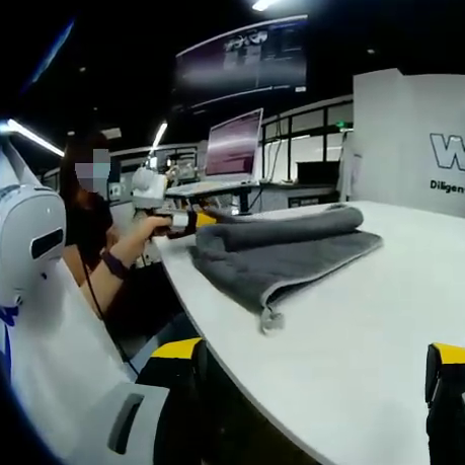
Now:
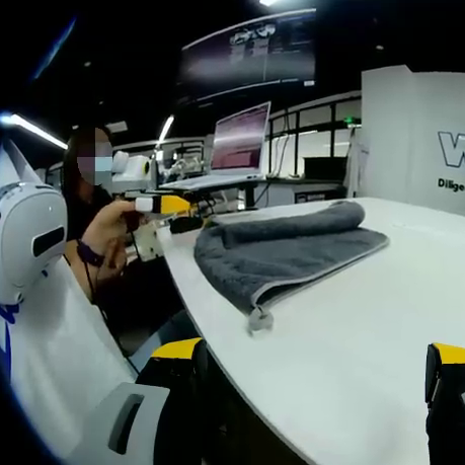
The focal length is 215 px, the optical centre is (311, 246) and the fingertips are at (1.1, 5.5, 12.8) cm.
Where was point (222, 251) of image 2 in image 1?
[224, 254]
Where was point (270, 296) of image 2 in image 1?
[278, 296]
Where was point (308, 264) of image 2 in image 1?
[311, 265]
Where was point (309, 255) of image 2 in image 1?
[311, 257]
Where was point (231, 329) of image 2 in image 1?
[241, 329]
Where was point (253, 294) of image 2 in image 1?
[262, 294]
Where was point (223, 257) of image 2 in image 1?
[226, 260]
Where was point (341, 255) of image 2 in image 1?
[341, 256]
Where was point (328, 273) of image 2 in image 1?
[330, 273]
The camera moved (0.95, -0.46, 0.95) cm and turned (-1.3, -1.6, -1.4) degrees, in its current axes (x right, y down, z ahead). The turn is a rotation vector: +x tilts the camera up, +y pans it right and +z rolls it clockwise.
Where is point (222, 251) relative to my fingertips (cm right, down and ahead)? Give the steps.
Match in image 1: (224, 254)
Lens distortion: small
With the camera's turn undone = (224, 254) rotated by (1.3, 1.6, 1.4) degrees = (231, 247)
Shift in x = 231 - 222 = 9 px, too small to triangulate
Estimated depth ≈ 32.4 cm
Right of the camera ≈ -14.3 cm
Down from the camera ≈ 0.8 cm
Offset = (right, down, depth) - fingertips = (-14.3, 0.8, 32.4) - (1.1, 5.5, 12.8) = (-15.4, -4.7, 19.6) cm
If I closed now, would that point be between the fingertips? no
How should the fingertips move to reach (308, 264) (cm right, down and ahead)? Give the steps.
Match in image 1: (311, 265)
Lens distortion: small
With the camera's turn undone = (311, 265) rotated by (1.3, 1.6, 1.4) degrees = (317, 260)
Shift in x = 317 - 308 = 9 px, too small to triangulate
Estimated depth ≈ 31.1 cm
Right of the camera = (x - centre x) · depth / focal length = (308 - 311) · 31.1 / 215 = -0.4 cm
Down from the camera = (y - centre y) · depth / focal length = (264 - 246) · 31.1 / 215 = 2.6 cm
Offset = (right, down, depth) - fingertips = (-0.4, 2.6, 31.1) - (1.1, 5.5, 12.8) = (-1.5, -2.9, 18.3) cm
If I closed now, would that point be between the fingertips? no
